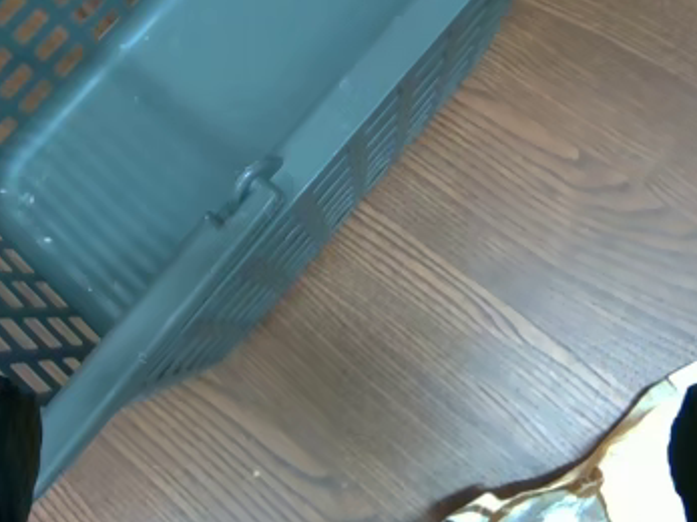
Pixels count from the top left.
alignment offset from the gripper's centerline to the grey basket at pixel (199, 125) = left by 0.11 m, down by 0.10 m
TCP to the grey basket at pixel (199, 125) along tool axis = 0.39 m
